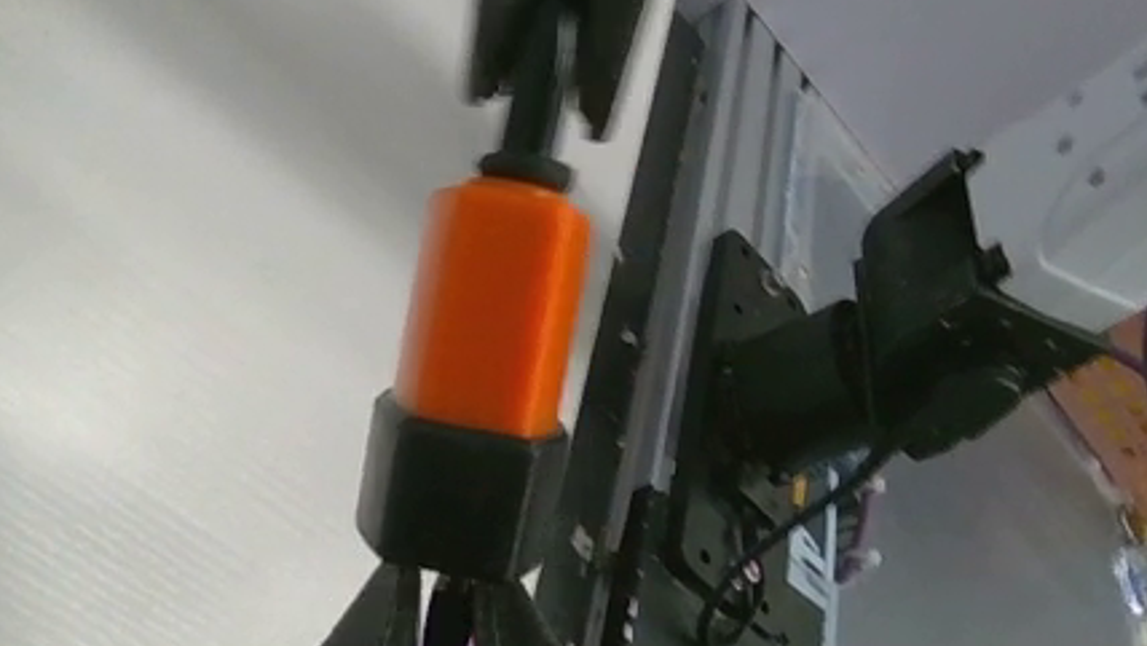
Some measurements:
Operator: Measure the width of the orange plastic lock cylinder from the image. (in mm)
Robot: Looks like 17 mm.
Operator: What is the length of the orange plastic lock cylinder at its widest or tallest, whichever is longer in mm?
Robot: Somewhere around 26 mm.
